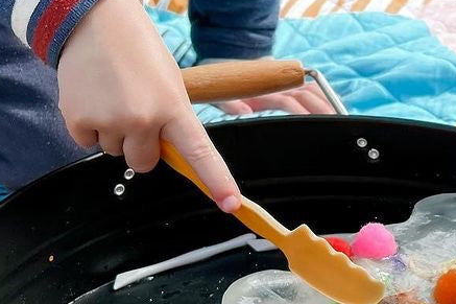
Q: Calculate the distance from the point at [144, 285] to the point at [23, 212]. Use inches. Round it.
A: Roughly 3 inches.
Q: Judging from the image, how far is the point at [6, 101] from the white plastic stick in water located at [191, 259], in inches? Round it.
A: The distance is about 8 inches.
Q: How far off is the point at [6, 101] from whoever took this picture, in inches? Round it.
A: Its depth is about 47 inches.
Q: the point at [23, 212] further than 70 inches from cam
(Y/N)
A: N
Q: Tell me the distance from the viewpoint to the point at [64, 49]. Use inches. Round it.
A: 37 inches or so.
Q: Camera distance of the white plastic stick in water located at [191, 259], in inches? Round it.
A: 43 inches.
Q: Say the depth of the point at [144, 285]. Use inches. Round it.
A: It's roughly 42 inches from the lens.
